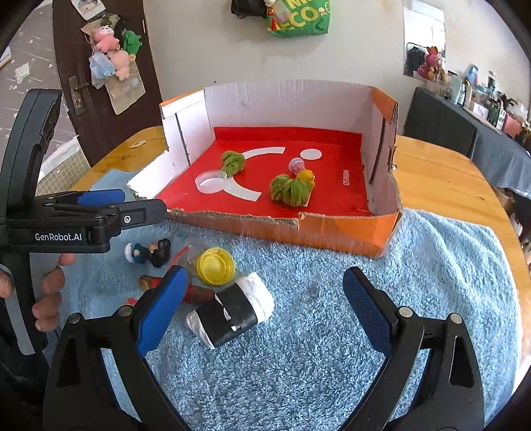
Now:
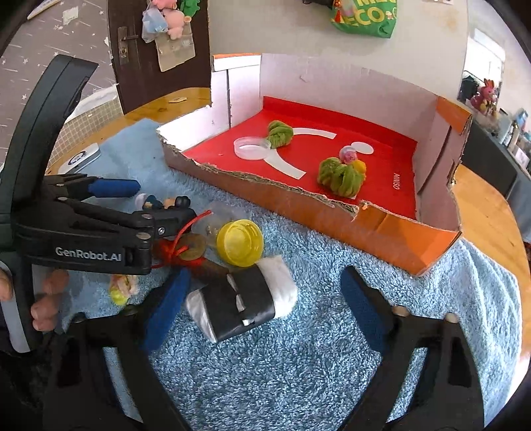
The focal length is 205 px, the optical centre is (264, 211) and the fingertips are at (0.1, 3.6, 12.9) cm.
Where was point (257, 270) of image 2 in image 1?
[236, 286]
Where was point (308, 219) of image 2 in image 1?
[269, 234]
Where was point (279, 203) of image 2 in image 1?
[242, 226]
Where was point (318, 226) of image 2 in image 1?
[278, 237]
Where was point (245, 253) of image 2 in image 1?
[222, 274]
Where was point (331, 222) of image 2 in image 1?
[287, 232]
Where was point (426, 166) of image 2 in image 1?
[371, 156]
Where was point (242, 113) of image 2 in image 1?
[197, 149]
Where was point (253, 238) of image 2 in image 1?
[226, 261]
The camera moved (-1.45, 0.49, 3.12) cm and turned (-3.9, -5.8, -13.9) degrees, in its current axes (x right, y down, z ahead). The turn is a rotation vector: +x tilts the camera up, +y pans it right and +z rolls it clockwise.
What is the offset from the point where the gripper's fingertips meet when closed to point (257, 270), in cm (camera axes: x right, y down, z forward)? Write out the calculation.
Same point in image 1: (236, 286)
Lens distortion: too large to triangulate
Depth by eye ~ 11.3 cm
Right of the camera = (x - centre x) * depth / focal length = (257 - 264) * 11.3 / 205 = -0.4 cm
Down from the camera = (y - centre y) * depth / focal length = (270 - 211) * 11.3 / 205 = 3.3 cm
From the fingertips = (right, down, depth) - fingertips = (-0.4, 3.3, 11.3) - (0.1, 3.6, 12.9) = (-0.5, -0.3, -1.6) cm
Between the fingers? yes
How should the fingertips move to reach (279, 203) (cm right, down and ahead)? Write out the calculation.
Same point in image 1: (242, 226)
Lens distortion: small
With the camera's turn undone = (242, 226) rotated by (3.9, 5.8, 13.9) degrees = (261, 209)
Shift in x = 261 - 279 = -18 px
Pixels from centre = 261 - 264 = -3 px
Depth = (focal length * move right - pixels from centre * move ahead) / shift = (205 * (-1.45) - (-3) * 3.12) / (-18) = (-297.25 - (-9.36)) / (-18) = -287.89 / (-18) = 16.0 cm
Right of the camera = (x - centre x) * depth / focal length = (279 - 264) * 16.0 / 205 = 1.2 cm
Down from the camera = (y - centre y) * depth / focal length = (203 - 211) * 16.0 / 205 = -0.6 cm
From the fingertips = (right, down, depth) - fingertips = (1.2, -0.6, 16.0) - (0.1, 3.6, 12.9) = (1.1, -4.2, 3.1) cm
Between the fingers? no
